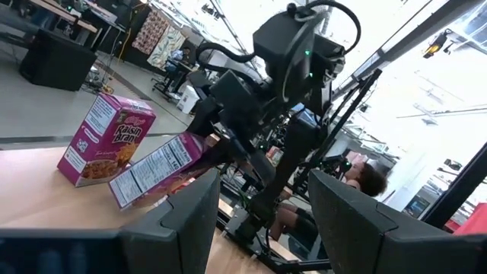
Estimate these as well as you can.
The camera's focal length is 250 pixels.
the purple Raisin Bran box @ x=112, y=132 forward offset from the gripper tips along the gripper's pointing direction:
19.5 cm
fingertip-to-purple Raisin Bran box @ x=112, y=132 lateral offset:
17.7 cm left
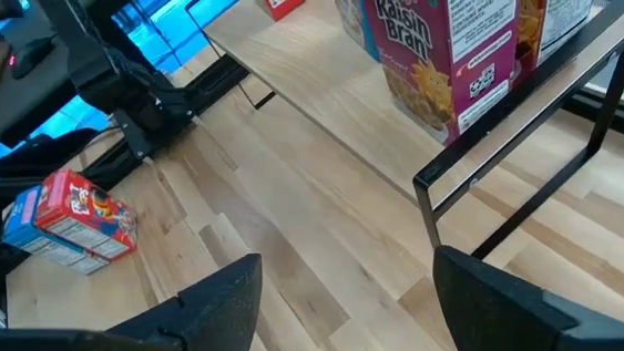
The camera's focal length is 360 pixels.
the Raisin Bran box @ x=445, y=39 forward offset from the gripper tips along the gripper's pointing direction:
7.9 cm
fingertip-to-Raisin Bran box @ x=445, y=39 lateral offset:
4.8 cm right
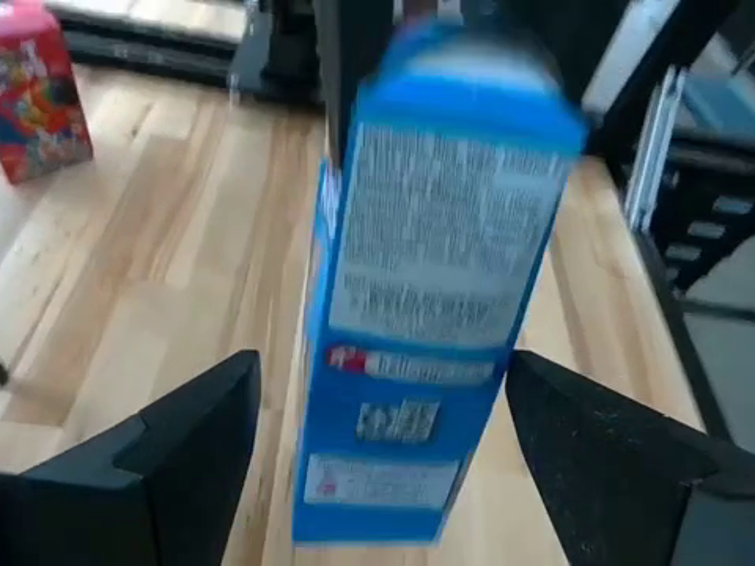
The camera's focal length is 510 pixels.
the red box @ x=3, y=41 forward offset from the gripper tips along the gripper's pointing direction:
28.2 cm
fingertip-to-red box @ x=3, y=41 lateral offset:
24.3 cm left
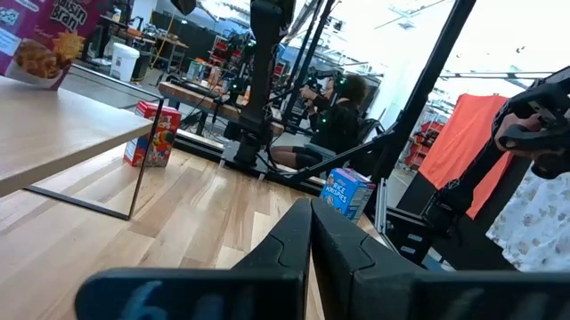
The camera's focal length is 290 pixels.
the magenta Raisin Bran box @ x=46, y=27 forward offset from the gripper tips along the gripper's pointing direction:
21.7 cm
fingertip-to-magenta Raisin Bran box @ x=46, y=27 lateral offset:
25.1 cm left
